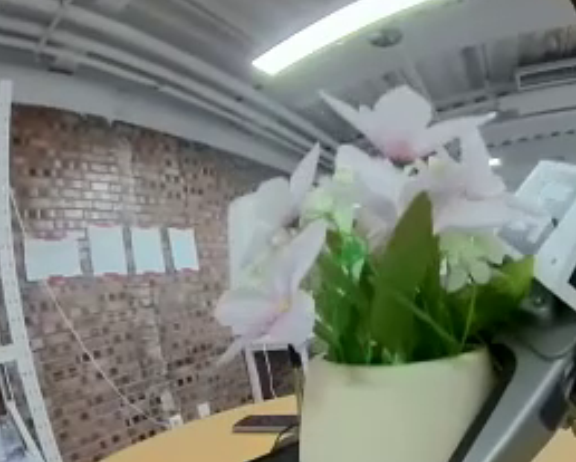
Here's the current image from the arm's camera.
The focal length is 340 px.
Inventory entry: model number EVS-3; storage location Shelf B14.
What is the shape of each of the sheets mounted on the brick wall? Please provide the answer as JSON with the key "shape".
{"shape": "rectangular"}
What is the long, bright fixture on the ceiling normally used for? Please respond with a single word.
Lighting
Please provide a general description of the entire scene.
The photograph shows an indoor room in which pale pink and white flowers with green leaves stand in a cream-coloured container in the foreground. Behind them are a wooden-toned table and a brick wall bearing several pale sheets. Pipes and a bright light fixture run along the ceiling above.
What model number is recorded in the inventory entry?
The recorded model number is EVS-3.
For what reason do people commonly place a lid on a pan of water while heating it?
A lid retains heat and steam, which helps the water to boil sooner.
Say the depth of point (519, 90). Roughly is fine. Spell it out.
Two hundred seventy-eight centimetres
